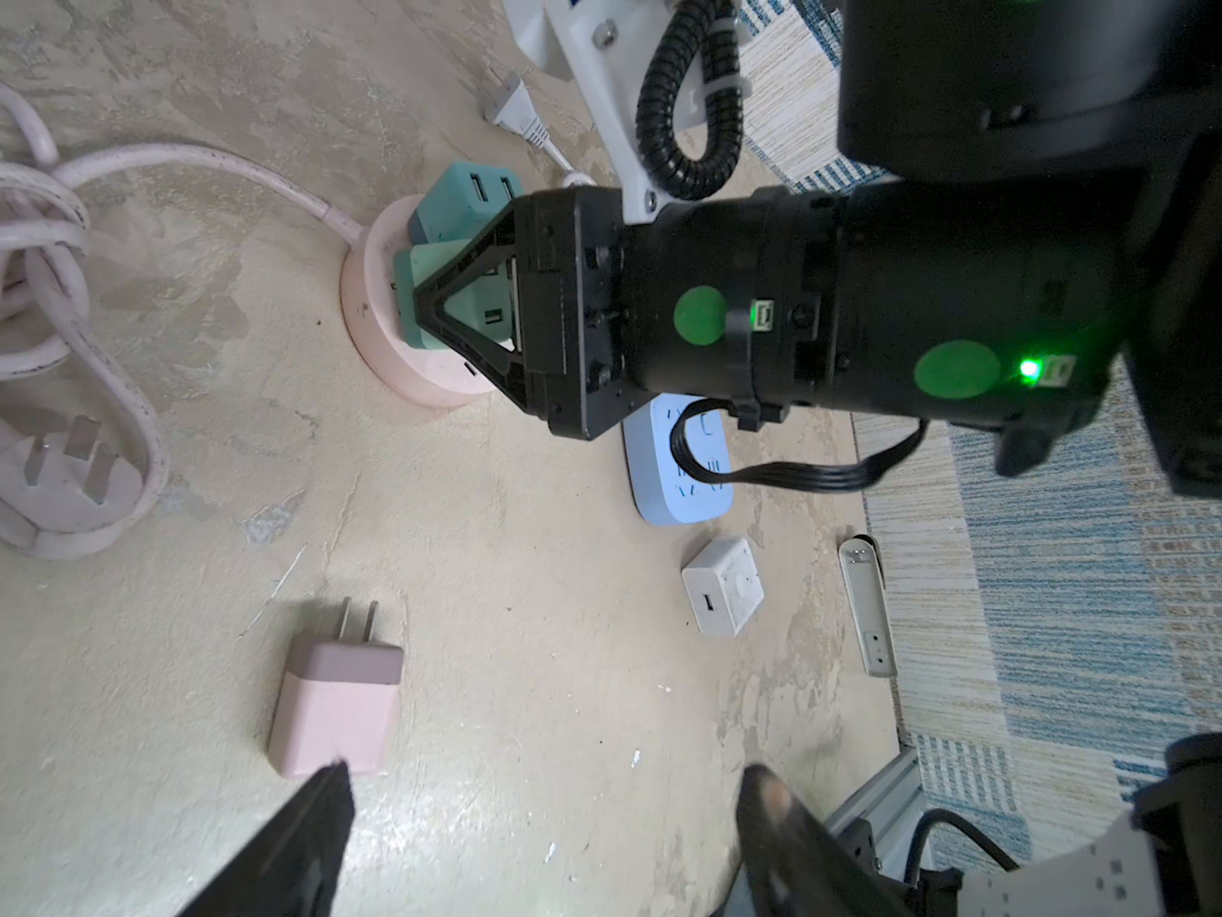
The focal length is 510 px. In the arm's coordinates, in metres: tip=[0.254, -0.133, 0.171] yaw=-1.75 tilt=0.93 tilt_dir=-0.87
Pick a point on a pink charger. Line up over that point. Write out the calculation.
Pink charger: pixel (343, 676)
Going straight down, the gripper lands at: (295, 640)
Offset right in the image: about 0.015 m
Offset up in the image: about -0.012 m
Image right, in the arm's axes = (cos(yaw), sin(yaw)) = (cos(-1.75), sin(-1.75)) = (-0.178, -0.984)
Image up, in the arm's axes = (-sin(yaw), cos(yaw)) = (0.984, -0.178)
Move = offset right * image right + offset up * image up = 0.015 * (-0.178, -0.984) + (-0.012) * (0.984, -0.178) = (-0.014, -0.013) m
Target = tip + move = (0.254, -0.133) + (-0.014, -0.013) = (0.240, -0.146) m
Length of the move = sqrt((-0.014)^2 + (-0.013)^2) = 0.019 m
Lined up already (within 0.02 m)? 0.019 < 0.02, so yes
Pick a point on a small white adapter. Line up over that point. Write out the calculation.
Small white adapter: pixel (720, 578)
Going straight down, the gripper lands at: (295, 640)
Offset right in the image: about 0.290 m
Offset up in the image: about 0.015 m
Image right, in the arm's axes = (cos(yaw), sin(yaw)) = (cos(-1.75), sin(-1.75)) = (-0.178, -0.984)
Image up, in the arm's axes = (-sin(yaw), cos(yaw)) = (0.984, -0.178)
Move = offset right * image right + offset up * image up = 0.290 * (-0.178, -0.984) + 0.015 * (0.984, -0.178) = (-0.037, -0.288) m
Target = tip + move = (0.254, -0.133) + (-0.037, -0.288) = (0.217, -0.421) m
Length of the move = sqrt((-0.037)^2 + (-0.288)^2) = 0.290 m
Lined up already (within 0.02 m)? 0.290 >= 0.02, so no
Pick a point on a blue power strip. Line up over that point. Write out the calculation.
Blue power strip: pixel (674, 501)
Going straight down, the gripper lands at: (295, 640)
Offset right in the image: about 0.239 m
Offset up in the image: about 0.066 m
Image right, in the arm's axes = (cos(yaw), sin(yaw)) = (cos(-1.75), sin(-1.75)) = (-0.178, -0.984)
Image up, in the arm's axes = (-sin(yaw), cos(yaw)) = (0.984, -0.178)
Move = offset right * image right + offset up * image up = 0.239 * (-0.178, -0.984) + 0.066 * (0.984, -0.178) = (0.022, -0.247) m
Target = tip + move = (0.254, -0.133) + (0.022, -0.247) = (0.276, -0.380) m
Length of the move = sqrt(0.022^2 + (-0.247)^2) = 0.248 m
Lined up already (within 0.02 m)? 0.248 >= 0.02, so no
